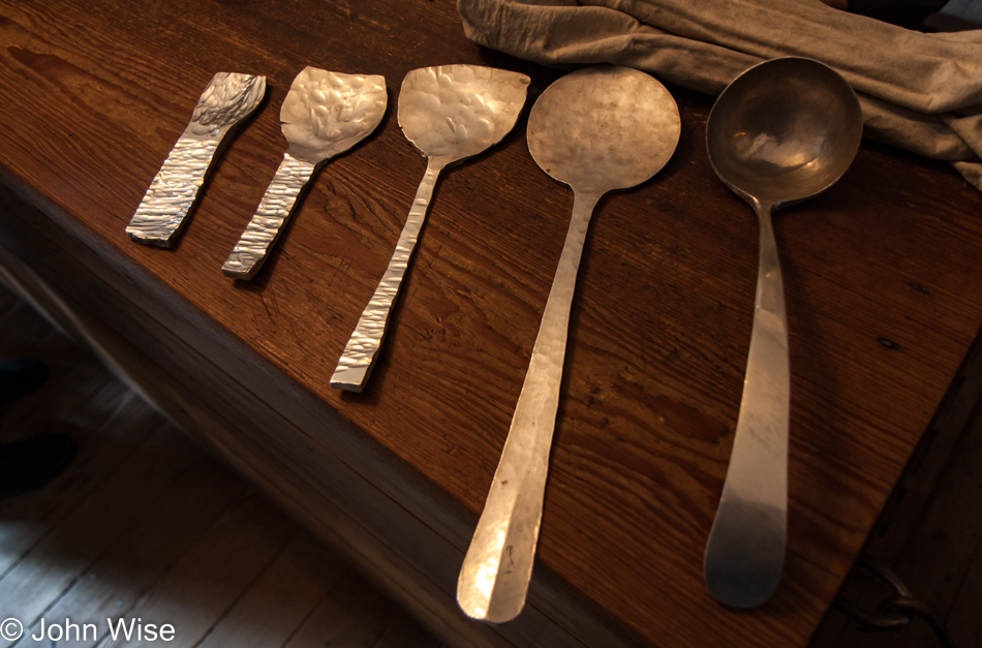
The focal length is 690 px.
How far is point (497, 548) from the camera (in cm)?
32.2
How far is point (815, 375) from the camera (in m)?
0.368
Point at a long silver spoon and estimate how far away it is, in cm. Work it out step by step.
Location: (593, 165)
Edge pixels: (486, 620), (618, 70)
Size in pixels = sqrt((618 - 486)^2 + (620 - 70)^2) = 566 px
Real size ≈ 34.2 cm
Depth = focal length * real size / size in pixels = 690 * 34.2 / 566 = 41.7 cm
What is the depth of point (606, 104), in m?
0.459
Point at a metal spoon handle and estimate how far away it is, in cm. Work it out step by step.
Location: (525, 458)
Edge pixels: (485, 619), (587, 194)
Size in pixels = sqrt((587 - 485)^2 + (619 - 194)^2) = 437 px
Real size ≈ 21.3 cm
Depth = focal length * real size / size in pixels = 690 * 21.3 / 437 = 33.6 cm
